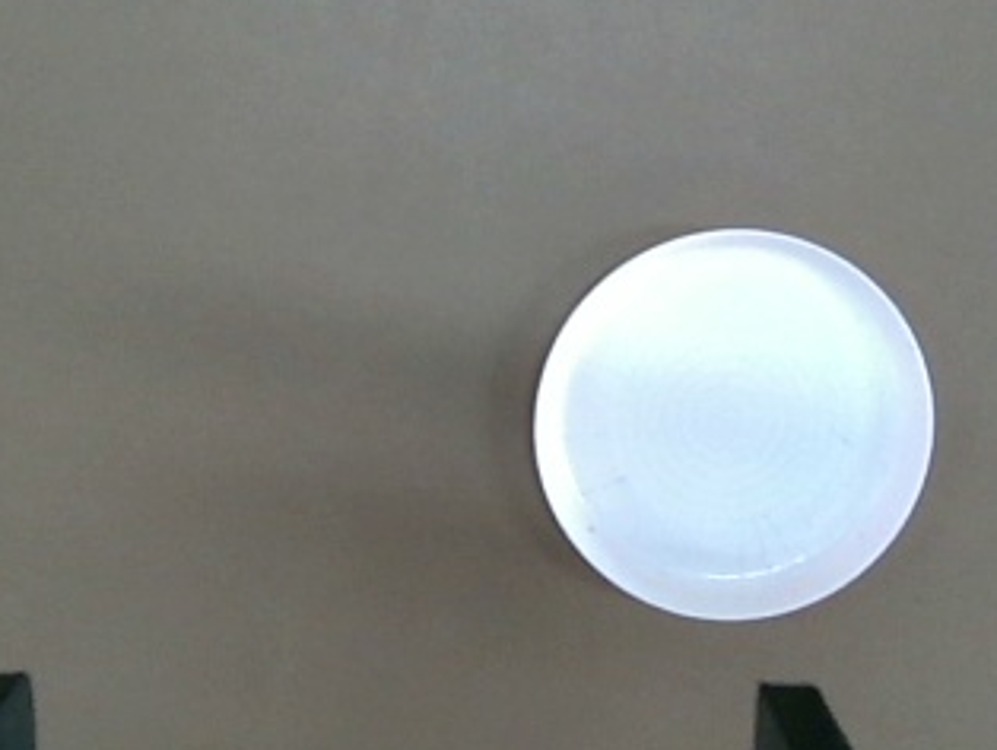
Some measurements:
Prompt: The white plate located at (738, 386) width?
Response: 18.5 cm

